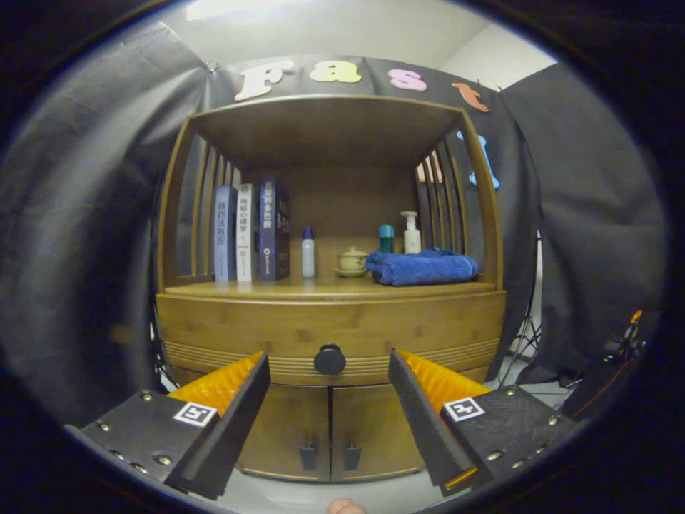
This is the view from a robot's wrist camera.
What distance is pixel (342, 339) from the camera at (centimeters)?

About 29.8 cm.

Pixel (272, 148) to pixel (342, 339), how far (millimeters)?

About 513 mm, straight-line.

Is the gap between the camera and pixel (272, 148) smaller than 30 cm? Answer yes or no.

No.

